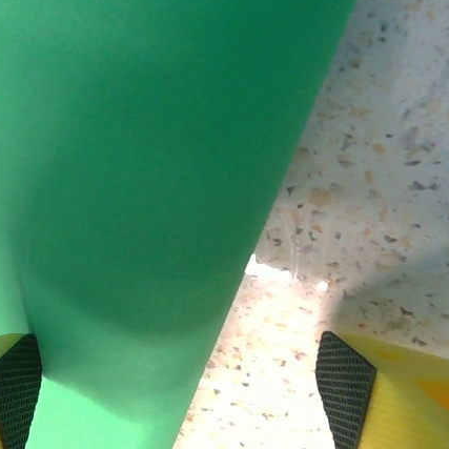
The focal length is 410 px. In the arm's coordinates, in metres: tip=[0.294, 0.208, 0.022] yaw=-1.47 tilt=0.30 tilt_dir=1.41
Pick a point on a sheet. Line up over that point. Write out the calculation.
Sheet: pixel (118, 155)
Going straight down, the gripper lands at: (187, 333)
Error right in the image ≈ -0.015 m
Error up in the image ≈ 0.045 m
Image right, in the arm's axes = (cos(yaw), sin(yaw)) = (cos(-1.47), sin(-1.47)) = (0.101, -0.995)
Image up, in the arm's axes = (-sin(yaw), cos(yaw)) = (0.995, 0.101)
Move = error right × image right + error up × image up = -0.015 × (0.101, -0.995) + 0.045 × (0.995, 0.101) = (0.043, 0.019) m
Target = tip + move = (0.294, 0.208) + (0.043, 0.019) = (0.337, 0.227) m
Length of the move = √(0.043² + 0.019²) = 0.047 m
Already lined up (within 0.02 m)? 0.047 ≥ 0.02, so no
